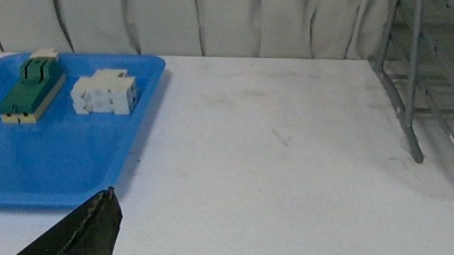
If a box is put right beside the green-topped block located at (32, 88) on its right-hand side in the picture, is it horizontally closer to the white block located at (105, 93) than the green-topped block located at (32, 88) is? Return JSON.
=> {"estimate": "yes"}
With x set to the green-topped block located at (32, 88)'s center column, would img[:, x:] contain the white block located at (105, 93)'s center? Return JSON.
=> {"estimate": "yes"}
